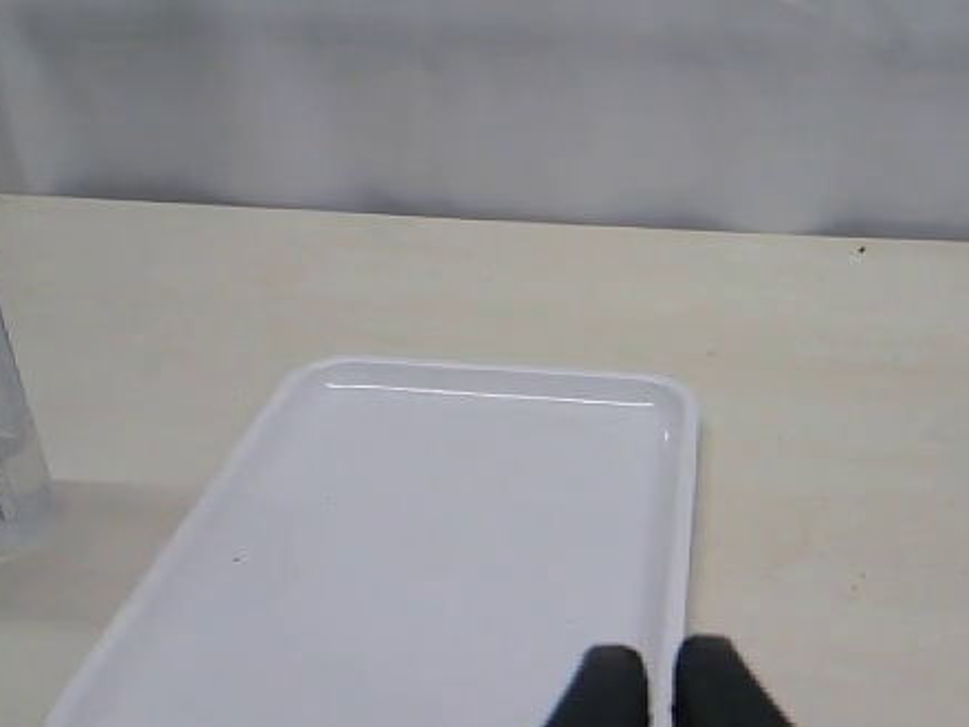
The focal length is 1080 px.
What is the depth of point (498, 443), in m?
0.51
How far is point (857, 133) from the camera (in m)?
0.70
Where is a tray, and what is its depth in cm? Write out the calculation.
Location: (382, 598)
Endpoints: (150, 572), (684, 610)
Apparent span = √((684 − 150)² + (610 − 572)²) = 535 px
Actual span ≈ 20.5 cm
Depth = focal length × actual span / apparent span = 1080 × 20.5 / 535 = 41.4 cm
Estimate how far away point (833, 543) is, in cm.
45.5
